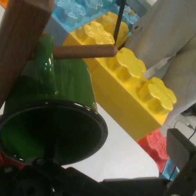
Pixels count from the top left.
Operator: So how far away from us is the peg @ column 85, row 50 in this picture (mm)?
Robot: 168 millimetres
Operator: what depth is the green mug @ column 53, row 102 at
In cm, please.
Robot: 16.5 centimetres
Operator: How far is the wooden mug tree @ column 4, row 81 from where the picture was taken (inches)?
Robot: 7.0 inches
